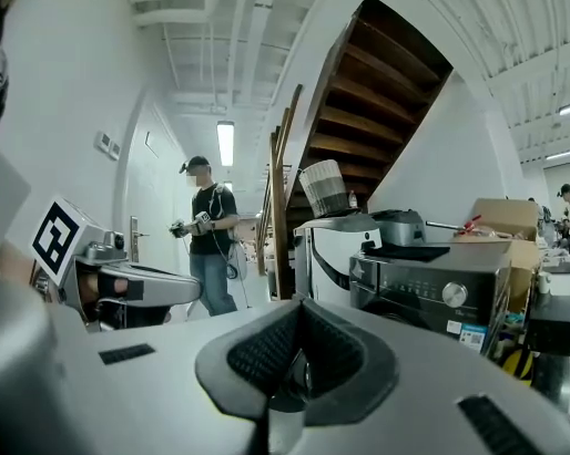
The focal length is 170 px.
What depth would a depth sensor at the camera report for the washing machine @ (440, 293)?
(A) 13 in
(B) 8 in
A
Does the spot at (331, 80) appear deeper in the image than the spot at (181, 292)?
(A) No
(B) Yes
B
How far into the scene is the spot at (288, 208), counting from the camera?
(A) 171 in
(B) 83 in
B
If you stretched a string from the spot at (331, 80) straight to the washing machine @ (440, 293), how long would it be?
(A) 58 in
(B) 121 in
A
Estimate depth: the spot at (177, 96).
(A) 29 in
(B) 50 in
B
